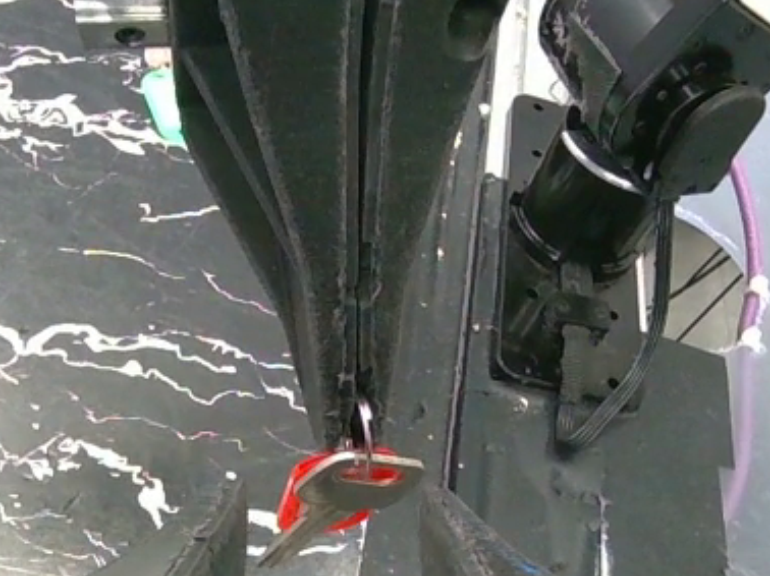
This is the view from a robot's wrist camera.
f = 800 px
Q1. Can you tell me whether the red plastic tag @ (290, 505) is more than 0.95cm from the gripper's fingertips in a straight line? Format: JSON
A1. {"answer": true}

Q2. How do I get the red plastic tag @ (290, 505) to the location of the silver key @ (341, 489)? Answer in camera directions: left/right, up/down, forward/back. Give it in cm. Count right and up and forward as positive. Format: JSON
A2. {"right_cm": 1.1, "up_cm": 0.4, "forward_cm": -0.9}

